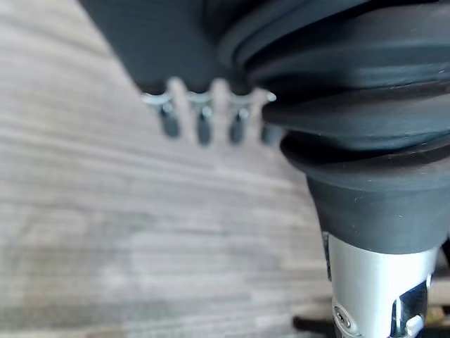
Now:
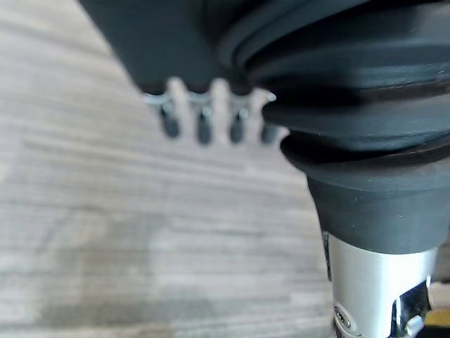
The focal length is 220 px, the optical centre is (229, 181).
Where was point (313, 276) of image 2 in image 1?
[275, 276]
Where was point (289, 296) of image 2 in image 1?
[249, 295]
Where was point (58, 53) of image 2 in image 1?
[21, 39]
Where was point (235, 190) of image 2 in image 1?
[203, 190]
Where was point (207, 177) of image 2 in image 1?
[176, 175]
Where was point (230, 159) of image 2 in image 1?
[201, 158]
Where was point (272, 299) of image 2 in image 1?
[233, 298]
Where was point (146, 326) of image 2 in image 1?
[99, 326]
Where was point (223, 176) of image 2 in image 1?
[192, 175]
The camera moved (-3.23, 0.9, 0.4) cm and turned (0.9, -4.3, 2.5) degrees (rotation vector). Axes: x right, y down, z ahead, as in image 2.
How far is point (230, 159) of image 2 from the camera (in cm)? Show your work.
In image 1: (201, 158)
Lens distortion: small
With the camera's turn undone = (201, 158) rotated by (-0.9, 4.3, -2.5) degrees = (217, 163)
Parallax in x = 217 − 230 = -13 px
Pixels from centre = 217 − 229 = -12 px
Depth = (focal length × move right − pixels from centre × move ahead) ÷ parallax = (220 × (-3.23) − (-12) × 0.4) ÷ (-13) = (-710.6 − (-4.8)) ÷ (-13) = -705.8 ÷ (-13) = 54.3 cm
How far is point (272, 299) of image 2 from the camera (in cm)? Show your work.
In image 1: (233, 298)
Lens distortion: small
With the camera's turn undone = (233, 298) rotated by (-0.9, 4.3, -2.5) degrees = (255, 302)
Parallax in x = 255 − 272 = -17 px
Pixels from centre = 255 − 229 = 26 px
Depth = (focal length × move right − pixels from centre × move ahead) ÷ parallax = (220 × (-3.23) − 26 × 0.4) ÷ (-17) = (-710.6 − 10.4) ÷ (-17) = -721 ÷ (-17) = 42.4 cm
